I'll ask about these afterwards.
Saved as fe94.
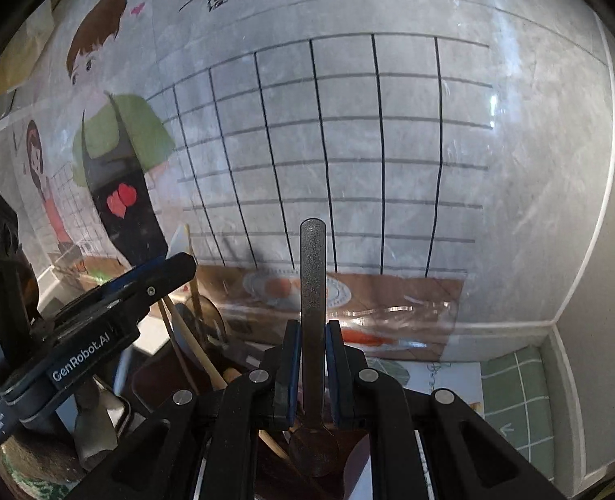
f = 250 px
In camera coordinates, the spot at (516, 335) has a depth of 7.6 inches.
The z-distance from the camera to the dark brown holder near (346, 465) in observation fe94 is 3.9 inches.
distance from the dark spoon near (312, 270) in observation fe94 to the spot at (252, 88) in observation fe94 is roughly 5.5 inches
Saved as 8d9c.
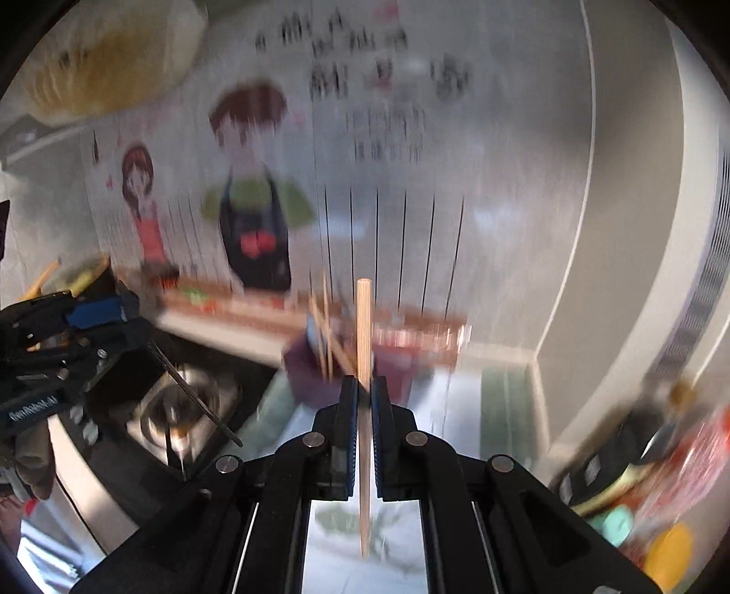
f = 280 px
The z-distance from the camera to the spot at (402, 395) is 13.6 inches.
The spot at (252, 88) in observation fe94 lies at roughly 6.0 inches from the camera.
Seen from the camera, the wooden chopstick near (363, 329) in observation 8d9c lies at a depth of 5.0 inches.
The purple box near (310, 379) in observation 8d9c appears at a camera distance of 15.2 inches.
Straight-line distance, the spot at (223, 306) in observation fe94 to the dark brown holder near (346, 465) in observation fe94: 9.5 inches.
